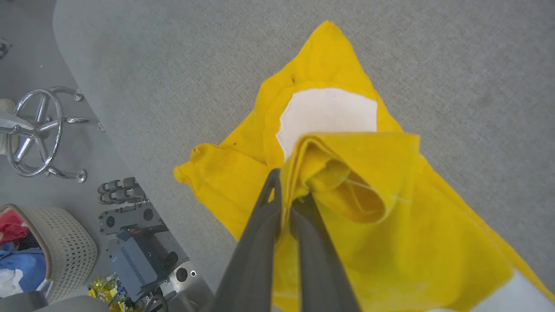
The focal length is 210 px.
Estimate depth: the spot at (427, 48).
15.1 cm.
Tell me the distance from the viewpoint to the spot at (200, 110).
19.2 cm.
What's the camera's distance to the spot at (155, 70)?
21.0 cm.
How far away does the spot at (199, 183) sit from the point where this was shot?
17.4 cm.
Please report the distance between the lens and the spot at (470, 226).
12.9 cm.
